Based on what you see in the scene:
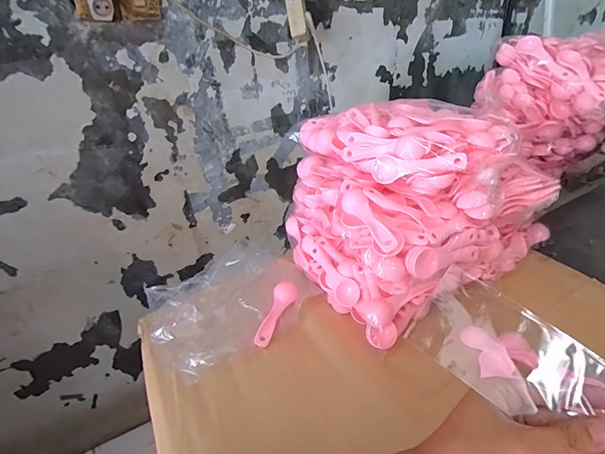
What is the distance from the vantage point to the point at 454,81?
1.31 metres

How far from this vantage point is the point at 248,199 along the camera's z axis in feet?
3.77

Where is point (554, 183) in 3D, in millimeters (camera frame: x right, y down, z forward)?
(353, -60, 487)

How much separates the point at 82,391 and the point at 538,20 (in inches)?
82.42

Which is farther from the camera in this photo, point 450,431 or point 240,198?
point 240,198

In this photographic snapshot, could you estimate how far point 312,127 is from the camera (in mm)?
583

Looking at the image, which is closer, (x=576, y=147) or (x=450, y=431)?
(x=450, y=431)

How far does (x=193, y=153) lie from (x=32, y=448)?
1138mm

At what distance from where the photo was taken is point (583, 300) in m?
0.50

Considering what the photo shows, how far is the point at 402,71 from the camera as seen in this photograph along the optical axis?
3.903ft

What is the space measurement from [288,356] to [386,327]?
133 mm

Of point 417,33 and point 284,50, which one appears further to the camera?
point 417,33

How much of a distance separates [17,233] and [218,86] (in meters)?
0.63

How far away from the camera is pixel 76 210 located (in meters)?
0.95

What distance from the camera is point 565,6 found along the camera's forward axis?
140.2 centimetres

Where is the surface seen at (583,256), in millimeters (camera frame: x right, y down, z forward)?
(461, 48, 571)

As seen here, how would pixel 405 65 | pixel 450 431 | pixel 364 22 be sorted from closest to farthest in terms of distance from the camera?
pixel 450 431 < pixel 364 22 < pixel 405 65

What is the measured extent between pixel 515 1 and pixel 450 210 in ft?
4.25

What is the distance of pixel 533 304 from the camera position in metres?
0.51

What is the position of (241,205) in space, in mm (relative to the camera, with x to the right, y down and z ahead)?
(-193, -68, 1144)

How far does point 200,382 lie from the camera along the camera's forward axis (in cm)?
44.1

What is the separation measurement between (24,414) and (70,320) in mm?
386

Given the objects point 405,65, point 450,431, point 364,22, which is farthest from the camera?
point 405,65
